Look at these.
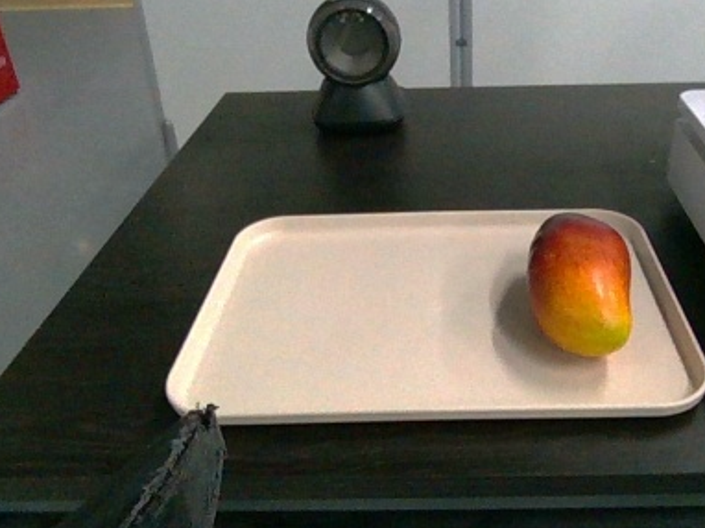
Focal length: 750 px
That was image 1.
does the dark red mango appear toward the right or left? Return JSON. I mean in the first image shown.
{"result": "right"}
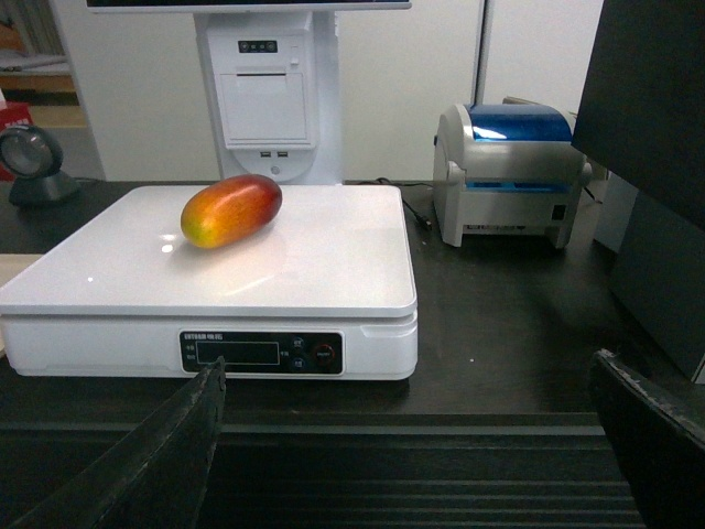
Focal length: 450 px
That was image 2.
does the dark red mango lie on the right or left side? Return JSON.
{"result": "left"}
